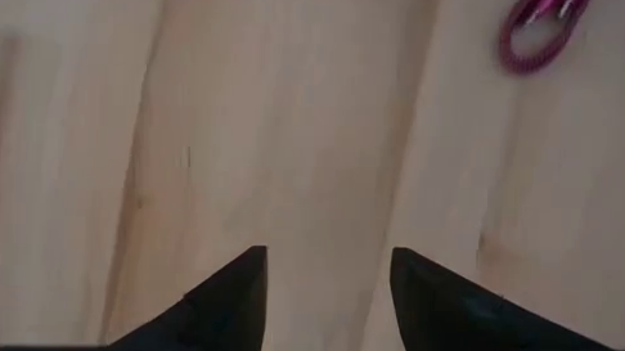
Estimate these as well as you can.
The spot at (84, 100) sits 21cm from the camera.
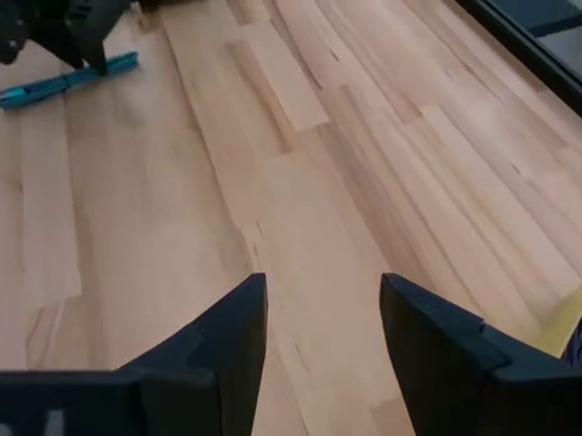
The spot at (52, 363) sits 30cm from the camera.
